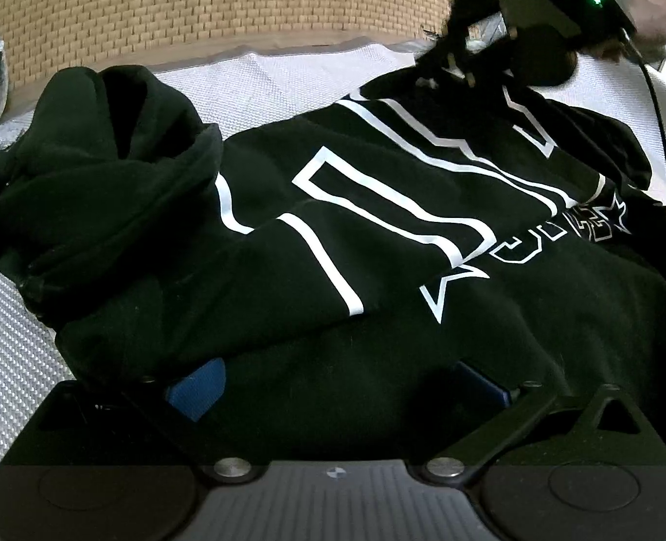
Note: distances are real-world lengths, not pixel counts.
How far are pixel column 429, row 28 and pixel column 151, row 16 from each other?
Roughly 0.414 m.
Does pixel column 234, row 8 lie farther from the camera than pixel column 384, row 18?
No.
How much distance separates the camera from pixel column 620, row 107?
Maybe 0.426 m.
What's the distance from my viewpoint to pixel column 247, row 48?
0.375 m, roughly.
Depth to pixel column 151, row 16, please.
Pixel column 151, row 16 sits about 0.312 m away.
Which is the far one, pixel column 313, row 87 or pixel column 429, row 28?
Pixel column 429, row 28 is further.
